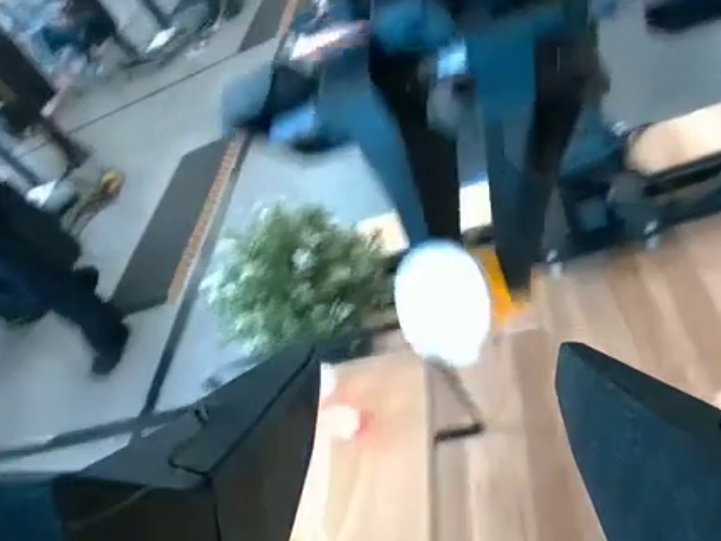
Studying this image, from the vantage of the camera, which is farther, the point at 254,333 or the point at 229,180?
the point at 229,180

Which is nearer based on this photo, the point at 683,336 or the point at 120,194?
the point at 683,336

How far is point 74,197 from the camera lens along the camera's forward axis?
3814 mm

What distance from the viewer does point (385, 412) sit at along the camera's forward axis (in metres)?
0.406

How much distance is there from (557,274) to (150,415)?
189.0cm

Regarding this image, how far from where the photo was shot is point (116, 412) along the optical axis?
7.268ft

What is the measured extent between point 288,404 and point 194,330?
2.376 m

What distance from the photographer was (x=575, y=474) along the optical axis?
45.2cm

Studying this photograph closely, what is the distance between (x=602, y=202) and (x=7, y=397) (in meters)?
2.910

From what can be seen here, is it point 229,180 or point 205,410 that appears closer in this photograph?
point 205,410

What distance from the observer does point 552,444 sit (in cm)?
47.9

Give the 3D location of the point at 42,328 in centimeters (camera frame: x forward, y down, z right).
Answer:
(295.8, 30.4, -165.8)

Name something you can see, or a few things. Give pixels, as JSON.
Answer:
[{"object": "white-capped bottle", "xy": [442, 303]}]

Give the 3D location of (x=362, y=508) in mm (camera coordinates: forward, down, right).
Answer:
(364, 159, 2)

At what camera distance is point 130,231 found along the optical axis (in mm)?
3269

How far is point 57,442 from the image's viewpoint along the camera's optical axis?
2.260 m

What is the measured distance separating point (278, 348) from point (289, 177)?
2.413 meters

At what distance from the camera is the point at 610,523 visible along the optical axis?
85 millimetres
